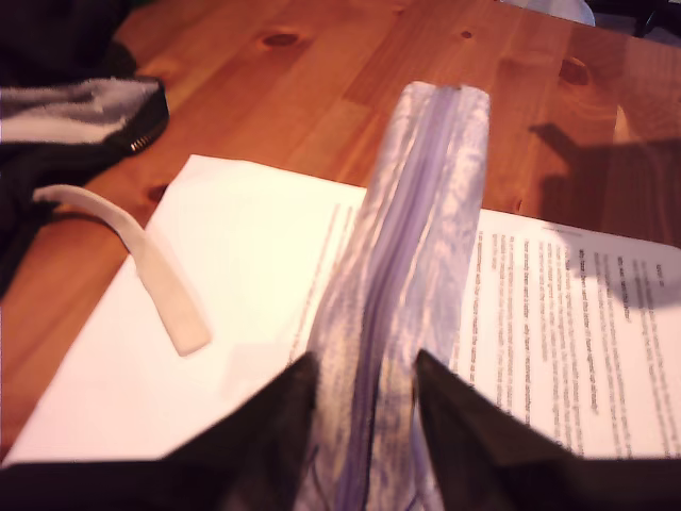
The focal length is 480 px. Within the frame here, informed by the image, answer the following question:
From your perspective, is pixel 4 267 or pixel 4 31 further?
pixel 4 31

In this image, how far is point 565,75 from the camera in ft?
1.254

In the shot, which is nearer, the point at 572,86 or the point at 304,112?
the point at 304,112

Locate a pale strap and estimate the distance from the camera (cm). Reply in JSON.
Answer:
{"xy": [150, 265], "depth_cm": 25.0}

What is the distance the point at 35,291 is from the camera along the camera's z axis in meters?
0.237

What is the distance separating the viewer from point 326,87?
35.2cm

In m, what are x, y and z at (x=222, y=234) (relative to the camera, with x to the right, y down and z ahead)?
(-0.069, -0.015, 0.265)

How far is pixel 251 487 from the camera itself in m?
0.081

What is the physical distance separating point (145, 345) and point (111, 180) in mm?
115

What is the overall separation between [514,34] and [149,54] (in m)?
0.299

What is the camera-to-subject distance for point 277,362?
0.223 meters

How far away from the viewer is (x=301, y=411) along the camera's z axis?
11.2cm

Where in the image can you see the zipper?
(399, 265)

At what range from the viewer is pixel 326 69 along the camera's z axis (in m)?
0.365

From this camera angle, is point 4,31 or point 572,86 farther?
point 572,86

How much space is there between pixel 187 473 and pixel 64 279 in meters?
0.220

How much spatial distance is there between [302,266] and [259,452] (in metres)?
0.174

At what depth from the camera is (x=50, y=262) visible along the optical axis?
9.74 inches

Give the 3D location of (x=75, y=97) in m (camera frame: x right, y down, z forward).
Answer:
(-0.167, -0.100, 0.296)
